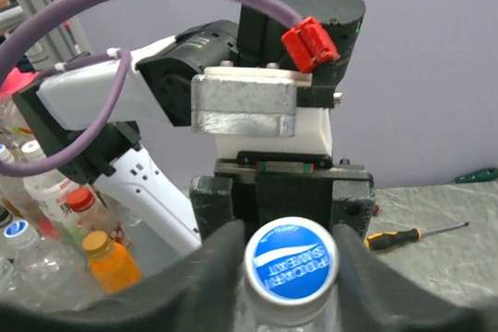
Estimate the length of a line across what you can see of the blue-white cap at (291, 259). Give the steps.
Real span ≈ 3.3 cm
Edge pixels: (291, 217), (291, 325)
Span in pixels = 325 - 217 = 108 px
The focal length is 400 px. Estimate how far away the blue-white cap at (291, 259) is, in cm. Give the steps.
Distance from the camera = focal length * real span / span in pixels = 400 * 3.3 / 108 = 12.2 cm
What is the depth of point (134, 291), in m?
0.084
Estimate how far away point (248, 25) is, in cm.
24.3
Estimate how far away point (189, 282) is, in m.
0.088
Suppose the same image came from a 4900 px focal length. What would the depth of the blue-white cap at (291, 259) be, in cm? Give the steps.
Distance from the camera = focal length * real span / span in pixels = 4900 * 3.3 / 108 = 149.7 cm
